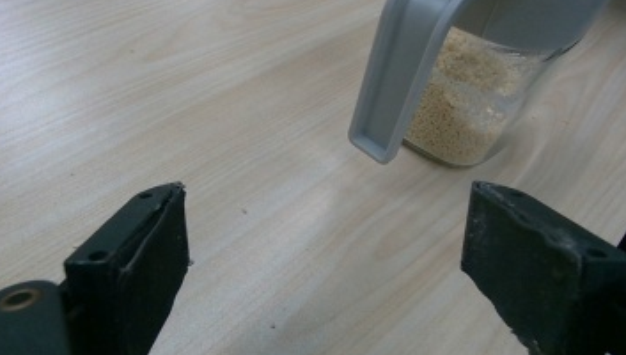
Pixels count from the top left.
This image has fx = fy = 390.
At which pixel can you see the jar, and how far away, in m? Return JSON.
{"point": [470, 103], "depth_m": 0.164}
How far back from the lens is the spot at pixel (550, 338), in m? Return JSON.
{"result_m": 0.071}
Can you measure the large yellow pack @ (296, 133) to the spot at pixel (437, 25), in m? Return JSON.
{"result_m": null}
